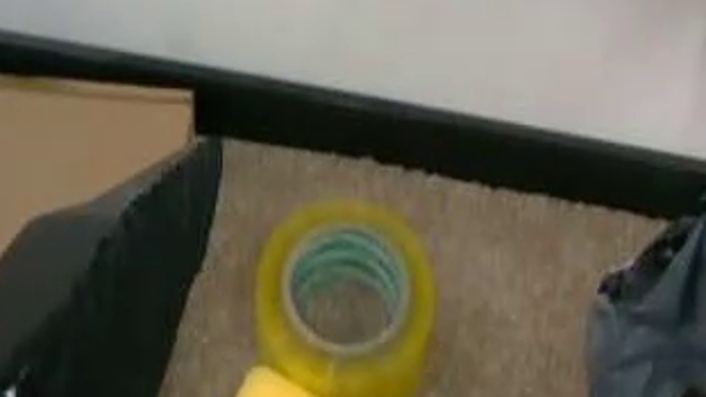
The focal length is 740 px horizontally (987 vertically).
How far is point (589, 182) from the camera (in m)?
0.623
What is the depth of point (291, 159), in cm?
60.9
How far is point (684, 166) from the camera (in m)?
0.614
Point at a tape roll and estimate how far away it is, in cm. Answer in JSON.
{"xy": [323, 246], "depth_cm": 52.8}
